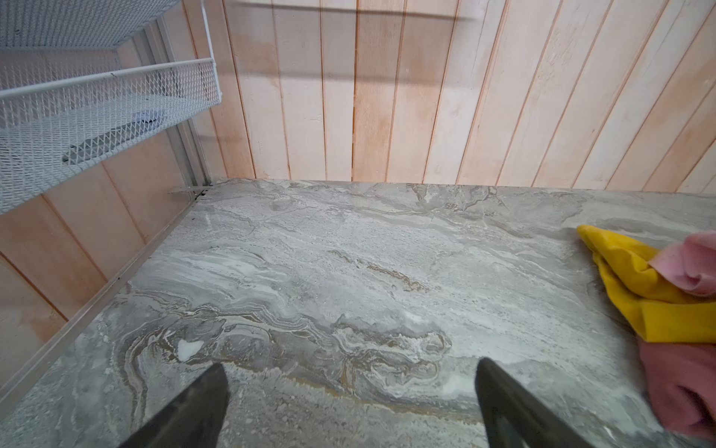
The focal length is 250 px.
What's the camera's distance to pixel <134, 408>, in cm? No need to be exact.
Answer:
18 cm
Checking: how far is pixel <423, 295> from my camera right now, in cm? No need to be exact.
Answer:
26 cm
Which has the lower depth value, pixel <644, 154> or pixel <382, 237>?
Answer:
pixel <382, 237>
Out of pixel <586, 195> and pixel <595, 33>, which is closer in?
Answer:
pixel <595, 33>
